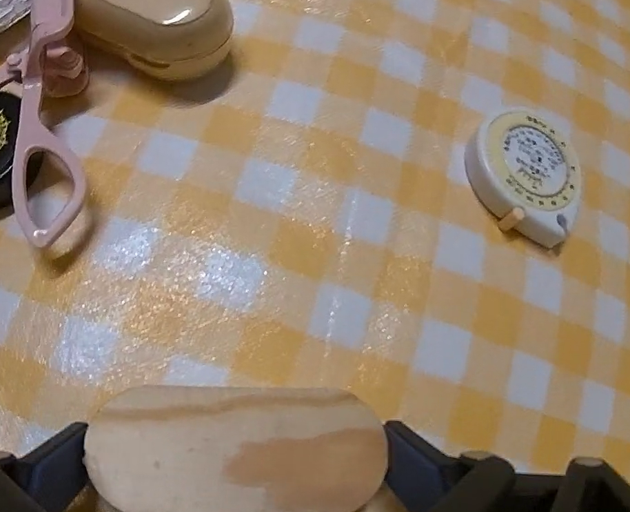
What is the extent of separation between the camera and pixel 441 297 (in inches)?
7.21

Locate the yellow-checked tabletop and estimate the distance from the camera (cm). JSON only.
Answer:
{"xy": [299, 272], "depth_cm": 17.7}

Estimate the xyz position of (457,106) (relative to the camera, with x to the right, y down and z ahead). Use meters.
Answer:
(0.063, -0.065, 0.212)

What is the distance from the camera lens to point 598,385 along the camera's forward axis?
18.7 centimetres

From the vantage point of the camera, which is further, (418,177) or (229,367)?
(418,177)

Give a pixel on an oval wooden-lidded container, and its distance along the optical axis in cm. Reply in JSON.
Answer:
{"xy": [237, 462], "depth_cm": 11.6}

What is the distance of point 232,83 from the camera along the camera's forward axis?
19.8 centimetres

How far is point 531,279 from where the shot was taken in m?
0.19

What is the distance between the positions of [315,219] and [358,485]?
96 millimetres

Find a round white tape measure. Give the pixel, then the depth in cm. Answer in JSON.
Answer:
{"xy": [530, 172], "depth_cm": 19.4}

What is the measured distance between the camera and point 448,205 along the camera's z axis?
0.646ft

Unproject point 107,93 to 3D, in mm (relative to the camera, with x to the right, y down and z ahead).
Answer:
(-81, -67, 188)

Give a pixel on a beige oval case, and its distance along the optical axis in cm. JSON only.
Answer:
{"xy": [161, 10], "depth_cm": 16.6}

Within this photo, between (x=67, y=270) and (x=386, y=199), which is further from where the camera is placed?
(x=386, y=199)

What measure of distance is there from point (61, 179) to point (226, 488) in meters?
0.13

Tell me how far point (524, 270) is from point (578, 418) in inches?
2.51

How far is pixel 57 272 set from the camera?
161mm

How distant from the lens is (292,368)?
6.51 inches

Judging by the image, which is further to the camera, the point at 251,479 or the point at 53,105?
the point at 53,105

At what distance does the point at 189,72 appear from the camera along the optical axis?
184 millimetres

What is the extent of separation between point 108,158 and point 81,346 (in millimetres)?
71
